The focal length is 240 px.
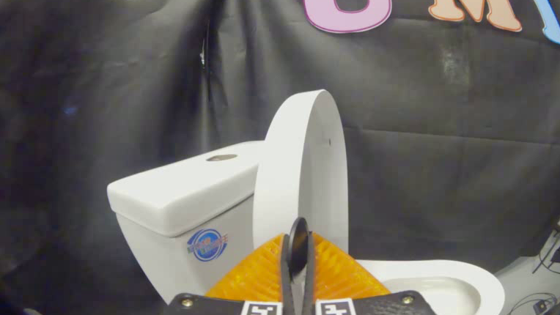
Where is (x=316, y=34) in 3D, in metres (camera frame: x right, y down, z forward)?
(0.110, -0.454, 0.671)

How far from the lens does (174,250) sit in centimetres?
18.9

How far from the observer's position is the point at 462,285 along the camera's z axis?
31.7 centimetres

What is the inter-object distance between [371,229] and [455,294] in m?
0.422

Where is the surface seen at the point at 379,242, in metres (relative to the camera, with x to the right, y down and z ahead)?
(0.335, 0.340, 0.732)

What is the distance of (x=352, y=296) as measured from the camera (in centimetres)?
7.8

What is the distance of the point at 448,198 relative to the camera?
23.63 inches

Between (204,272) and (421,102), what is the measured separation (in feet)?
2.254

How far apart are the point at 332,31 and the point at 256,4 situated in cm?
30.7

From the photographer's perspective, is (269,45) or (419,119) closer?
(419,119)

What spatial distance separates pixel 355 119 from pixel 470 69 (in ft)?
1.351

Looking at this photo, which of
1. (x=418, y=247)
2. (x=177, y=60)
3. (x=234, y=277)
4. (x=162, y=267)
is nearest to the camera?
(x=234, y=277)

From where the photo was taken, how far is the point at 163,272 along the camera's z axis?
0.718 feet

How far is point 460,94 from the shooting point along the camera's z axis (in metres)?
0.526

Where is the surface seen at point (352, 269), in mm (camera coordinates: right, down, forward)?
(33, 61, 98)

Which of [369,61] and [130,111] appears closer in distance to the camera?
[130,111]

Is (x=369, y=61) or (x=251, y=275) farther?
(x=369, y=61)

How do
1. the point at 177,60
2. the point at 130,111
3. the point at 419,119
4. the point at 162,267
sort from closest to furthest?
the point at 162,267 → the point at 130,111 → the point at 177,60 → the point at 419,119

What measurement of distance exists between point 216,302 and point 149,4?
2.266 ft

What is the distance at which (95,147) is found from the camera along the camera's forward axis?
1.377ft

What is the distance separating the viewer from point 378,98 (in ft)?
2.102

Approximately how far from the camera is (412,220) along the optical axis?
0.667 metres

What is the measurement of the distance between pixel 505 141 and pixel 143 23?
42.05 inches
